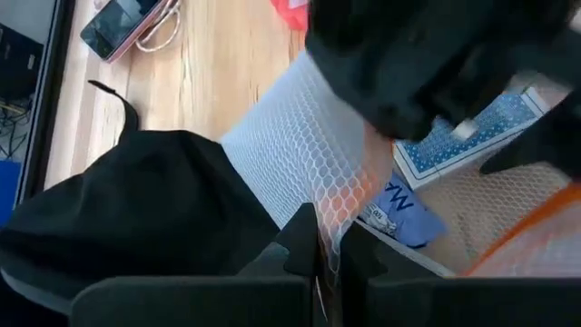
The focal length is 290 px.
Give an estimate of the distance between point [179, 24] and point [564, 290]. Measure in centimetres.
40.2
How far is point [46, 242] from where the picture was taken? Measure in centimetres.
20.4
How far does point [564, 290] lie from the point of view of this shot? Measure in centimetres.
3.5
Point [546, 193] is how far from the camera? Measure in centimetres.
18.0
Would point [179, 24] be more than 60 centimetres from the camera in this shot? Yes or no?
no
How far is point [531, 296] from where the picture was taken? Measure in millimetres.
35
